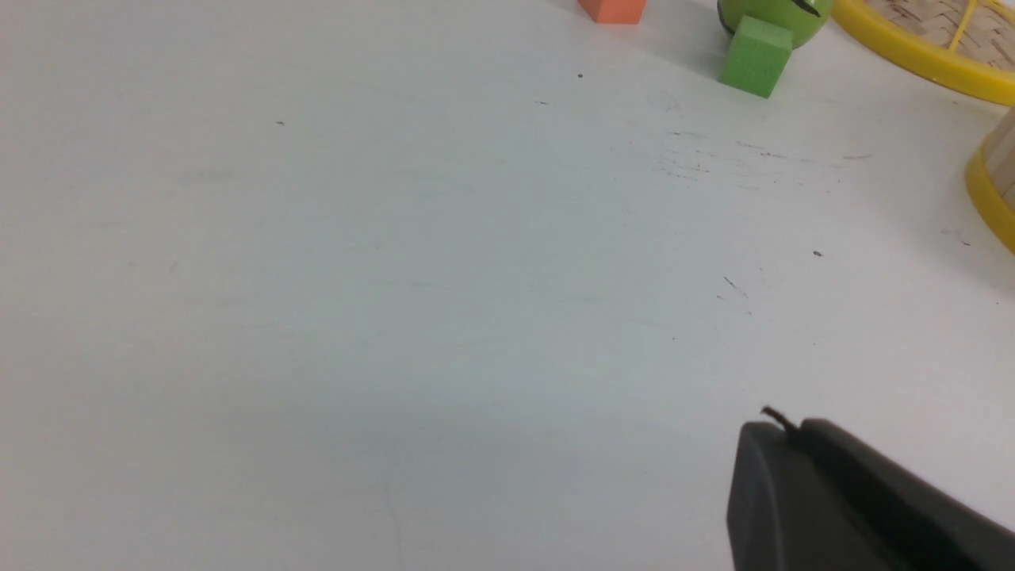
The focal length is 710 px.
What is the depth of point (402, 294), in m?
0.280
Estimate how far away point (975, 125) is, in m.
0.512
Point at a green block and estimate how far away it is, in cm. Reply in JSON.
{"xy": [763, 40], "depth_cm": 45.0}
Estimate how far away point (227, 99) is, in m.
0.347
